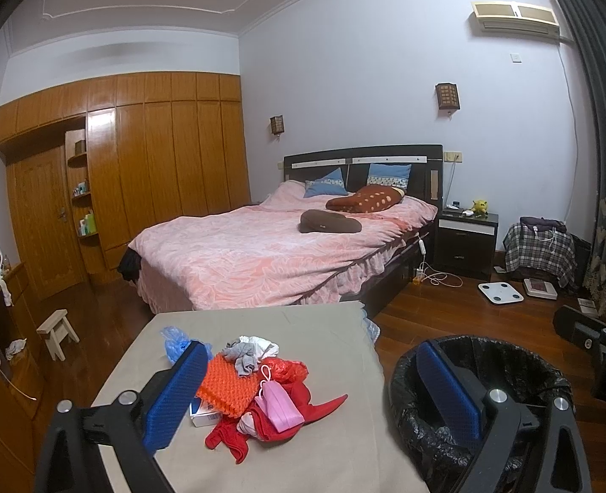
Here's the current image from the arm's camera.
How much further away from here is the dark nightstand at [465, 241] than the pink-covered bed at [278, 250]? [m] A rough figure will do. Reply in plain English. 0.6 meters, approximately.
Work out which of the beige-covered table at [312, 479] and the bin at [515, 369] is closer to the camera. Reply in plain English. The closer one is the beige-covered table.
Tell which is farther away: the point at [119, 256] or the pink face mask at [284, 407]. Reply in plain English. Probably the point at [119, 256].
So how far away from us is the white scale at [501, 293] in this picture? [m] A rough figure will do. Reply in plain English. Somewhere near 1.4 meters.
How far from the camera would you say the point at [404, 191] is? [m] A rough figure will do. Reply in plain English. Estimated at 2.0 meters.
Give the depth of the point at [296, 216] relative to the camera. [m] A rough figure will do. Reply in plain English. 1.8 meters from the camera.
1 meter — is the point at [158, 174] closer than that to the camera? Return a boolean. false
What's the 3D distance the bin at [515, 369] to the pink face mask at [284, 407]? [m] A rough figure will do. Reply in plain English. About 0.5 meters.
